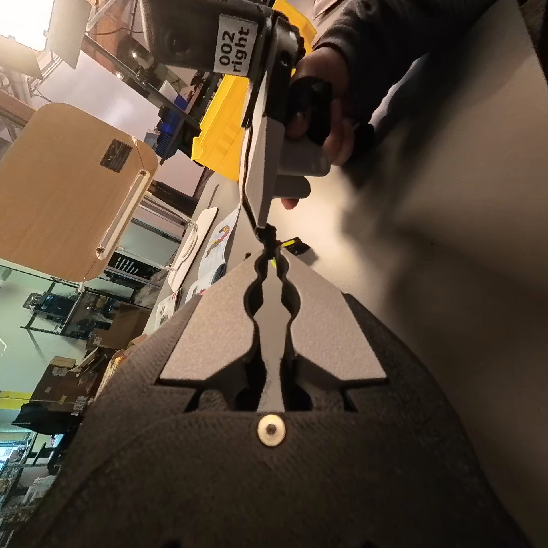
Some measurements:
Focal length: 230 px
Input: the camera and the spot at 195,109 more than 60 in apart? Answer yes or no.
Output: Yes.
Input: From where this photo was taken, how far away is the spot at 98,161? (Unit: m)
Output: 0.494
